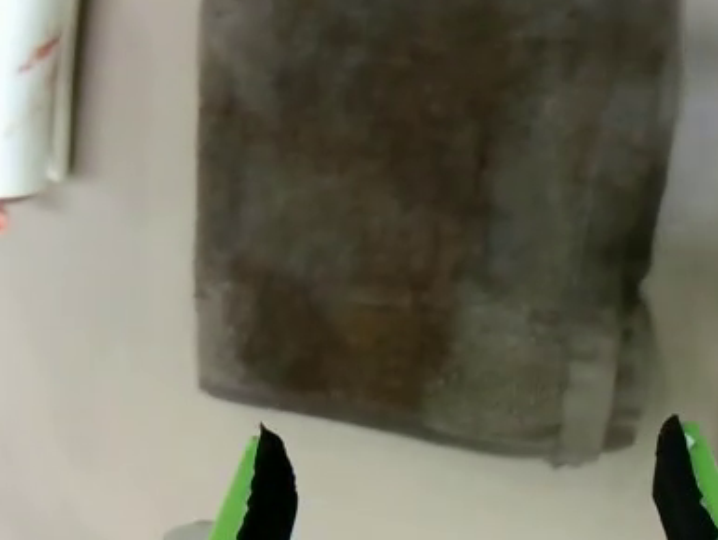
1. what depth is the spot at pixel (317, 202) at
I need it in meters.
Depth: 0.227 m.
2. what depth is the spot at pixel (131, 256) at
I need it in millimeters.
It's roughly 279 mm from the lens.
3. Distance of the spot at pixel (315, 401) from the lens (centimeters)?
Maybe 24.3 cm.
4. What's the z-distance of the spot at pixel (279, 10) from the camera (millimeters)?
218 mm from the camera.
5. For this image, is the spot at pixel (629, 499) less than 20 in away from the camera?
Yes.
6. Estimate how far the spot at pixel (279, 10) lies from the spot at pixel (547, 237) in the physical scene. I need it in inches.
approx 4.6 in
